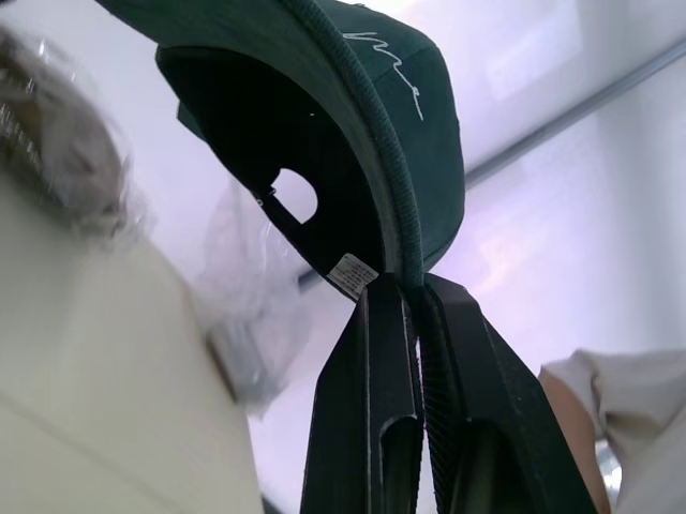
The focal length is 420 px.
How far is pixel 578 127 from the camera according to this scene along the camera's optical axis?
0.88 metres

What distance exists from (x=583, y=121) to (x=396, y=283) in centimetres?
98.2

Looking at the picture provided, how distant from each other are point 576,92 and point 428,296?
97.1 cm

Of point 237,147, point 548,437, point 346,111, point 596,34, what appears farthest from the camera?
point 596,34

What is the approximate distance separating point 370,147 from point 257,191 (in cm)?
14.2

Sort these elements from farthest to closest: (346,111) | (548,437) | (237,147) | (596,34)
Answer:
(596,34), (237,147), (346,111), (548,437)

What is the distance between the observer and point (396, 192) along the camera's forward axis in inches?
3.24

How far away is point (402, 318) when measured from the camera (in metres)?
0.08

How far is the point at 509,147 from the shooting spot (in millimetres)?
875

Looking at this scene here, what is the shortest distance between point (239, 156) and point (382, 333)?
15.5 centimetres

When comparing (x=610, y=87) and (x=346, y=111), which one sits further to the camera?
(x=610, y=87)

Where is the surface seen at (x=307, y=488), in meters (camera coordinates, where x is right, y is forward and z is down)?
(-0.004, 0.056, 0.031)

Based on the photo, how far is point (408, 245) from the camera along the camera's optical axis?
0.09 meters

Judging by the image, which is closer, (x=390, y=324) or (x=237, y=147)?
(x=390, y=324)

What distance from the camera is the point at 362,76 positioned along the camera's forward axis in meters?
0.07

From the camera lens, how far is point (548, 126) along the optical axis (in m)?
0.87

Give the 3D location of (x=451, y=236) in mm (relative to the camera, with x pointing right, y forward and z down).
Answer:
(40, 148, -7)

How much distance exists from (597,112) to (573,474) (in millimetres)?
1027

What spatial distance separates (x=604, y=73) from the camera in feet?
2.80

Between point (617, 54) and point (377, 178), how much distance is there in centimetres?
101.8

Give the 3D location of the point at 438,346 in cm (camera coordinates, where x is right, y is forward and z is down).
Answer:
(1.7, 7.1, 1.5)

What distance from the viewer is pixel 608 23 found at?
0.81 m

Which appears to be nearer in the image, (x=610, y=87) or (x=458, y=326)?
(x=458, y=326)
